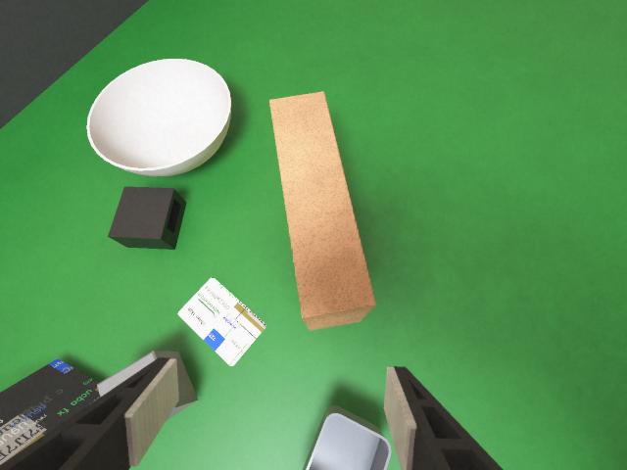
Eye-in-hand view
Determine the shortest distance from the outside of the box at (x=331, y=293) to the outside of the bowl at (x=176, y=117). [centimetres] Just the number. 6
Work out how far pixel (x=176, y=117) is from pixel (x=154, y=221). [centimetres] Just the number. 18
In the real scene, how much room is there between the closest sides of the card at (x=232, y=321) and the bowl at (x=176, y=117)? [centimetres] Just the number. 13
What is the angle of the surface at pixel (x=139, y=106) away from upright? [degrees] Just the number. 36
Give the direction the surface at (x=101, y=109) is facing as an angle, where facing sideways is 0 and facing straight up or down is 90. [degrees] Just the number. 15
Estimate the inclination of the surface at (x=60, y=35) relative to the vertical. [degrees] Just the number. 0
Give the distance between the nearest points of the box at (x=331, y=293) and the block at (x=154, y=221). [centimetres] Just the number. 13
